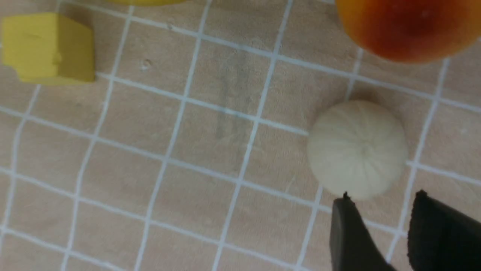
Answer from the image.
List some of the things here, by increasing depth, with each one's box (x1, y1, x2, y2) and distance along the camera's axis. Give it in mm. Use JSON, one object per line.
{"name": "orange red fruit", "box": [336, 0, 481, 62], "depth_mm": 157}
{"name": "white round object", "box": [307, 100, 408, 199], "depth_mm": 184}
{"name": "yellow object", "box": [2, 13, 95, 85], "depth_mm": 201}

